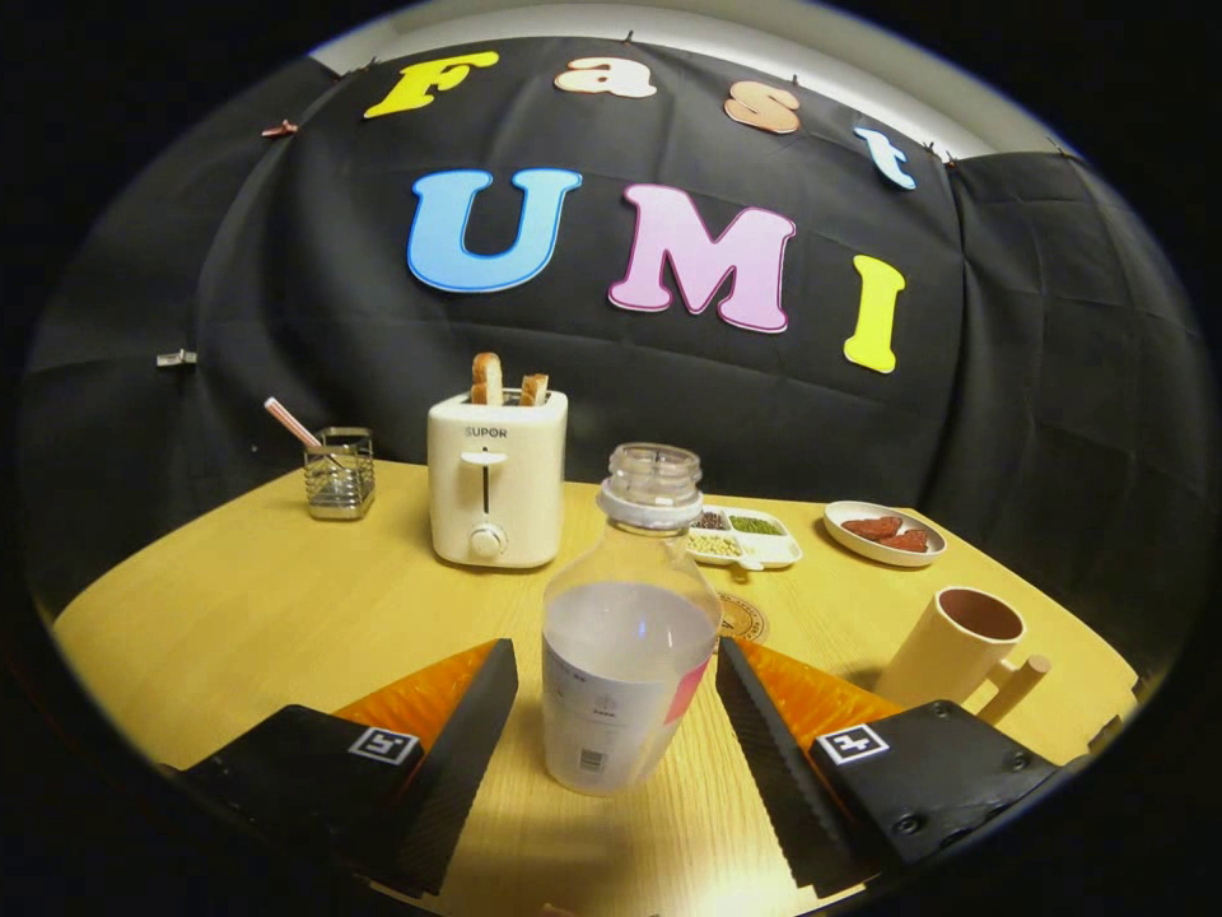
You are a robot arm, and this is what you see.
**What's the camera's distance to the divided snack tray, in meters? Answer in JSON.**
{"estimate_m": 0.496}

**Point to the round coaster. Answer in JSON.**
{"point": [745, 619]}

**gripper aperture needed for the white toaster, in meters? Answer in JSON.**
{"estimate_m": 0.117}

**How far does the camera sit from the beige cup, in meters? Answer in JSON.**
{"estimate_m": 0.164}

